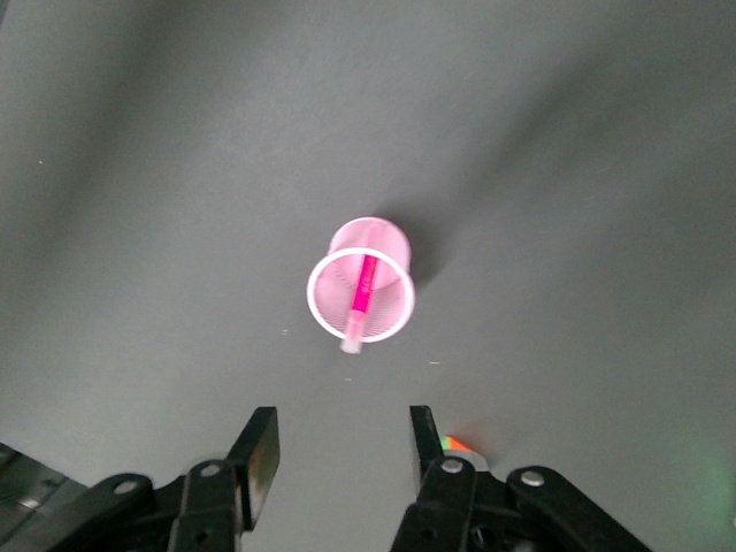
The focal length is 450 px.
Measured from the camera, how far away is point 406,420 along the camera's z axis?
0.561 meters

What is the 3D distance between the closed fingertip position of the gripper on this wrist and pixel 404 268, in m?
0.241

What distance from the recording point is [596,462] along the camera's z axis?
568mm

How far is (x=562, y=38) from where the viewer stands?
36.9 centimetres

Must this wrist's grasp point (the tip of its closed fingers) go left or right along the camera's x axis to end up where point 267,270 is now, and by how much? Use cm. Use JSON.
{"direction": "left", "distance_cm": 10.3}

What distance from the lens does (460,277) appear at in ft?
1.546

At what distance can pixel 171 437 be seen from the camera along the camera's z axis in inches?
23.91

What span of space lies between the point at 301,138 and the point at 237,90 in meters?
0.071

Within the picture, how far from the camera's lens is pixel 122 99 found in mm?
418

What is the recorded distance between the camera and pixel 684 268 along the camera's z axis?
1.466 ft

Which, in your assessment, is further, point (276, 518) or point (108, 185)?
point (276, 518)

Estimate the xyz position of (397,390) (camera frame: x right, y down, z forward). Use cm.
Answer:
(3.1, 13.3, 54.2)

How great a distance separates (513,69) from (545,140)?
0.070 metres

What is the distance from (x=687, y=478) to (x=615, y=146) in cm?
45.1

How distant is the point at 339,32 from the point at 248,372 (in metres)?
0.386

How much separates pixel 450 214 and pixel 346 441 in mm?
330

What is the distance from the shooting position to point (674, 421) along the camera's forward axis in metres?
0.530

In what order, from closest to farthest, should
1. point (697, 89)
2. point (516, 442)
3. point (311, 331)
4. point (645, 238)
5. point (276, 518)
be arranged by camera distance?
point (697, 89)
point (645, 238)
point (311, 331)
point (516, 442)
point (276, 518)

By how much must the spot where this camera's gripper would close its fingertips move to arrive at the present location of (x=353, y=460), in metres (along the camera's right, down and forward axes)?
(-0.014, 0.180, 0.434)

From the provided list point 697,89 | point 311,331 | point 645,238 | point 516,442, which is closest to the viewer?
point 697,89

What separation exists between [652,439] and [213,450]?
0.570 meters

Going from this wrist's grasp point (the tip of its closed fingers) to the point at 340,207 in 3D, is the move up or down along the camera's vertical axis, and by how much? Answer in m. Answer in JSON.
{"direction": "up", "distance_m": 0.136}

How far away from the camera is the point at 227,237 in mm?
472

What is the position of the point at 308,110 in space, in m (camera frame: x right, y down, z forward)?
(-0.058, -0.157, 0.410)

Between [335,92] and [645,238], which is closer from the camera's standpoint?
[335,92]

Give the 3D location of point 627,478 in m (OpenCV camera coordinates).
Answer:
(0.333, 0.258, 0.576)

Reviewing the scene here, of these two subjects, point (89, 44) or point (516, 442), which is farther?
point (516, 442)
